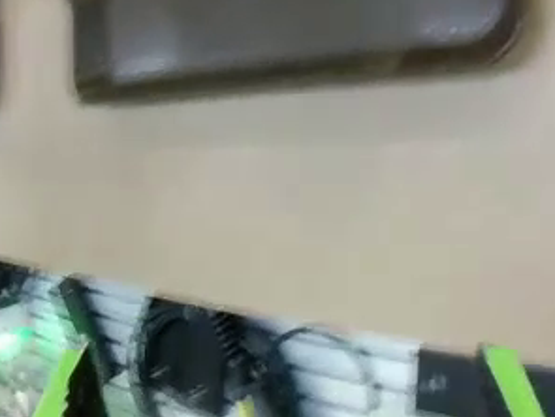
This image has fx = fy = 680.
[INFO] pixel (339, 325) vs pixel (428, 2) farther: Pixel (339, 325)
[INFO] pixel (66, 318) vs pixel (429, 106) farther: Pixel (66, 318)
[INFO] pixel (373, 282) vs pixel (525, 74) farther: Pixel (373, 282)
[INFO] distance camera to pixel (499, 329): 15.0 inches
[INFO] pixel (525, 74) to pixel (428, 2) straight line: 2.8 inches
[INFO] line length pixel (66, 318) to pixel (339, 325): 20.6 inches
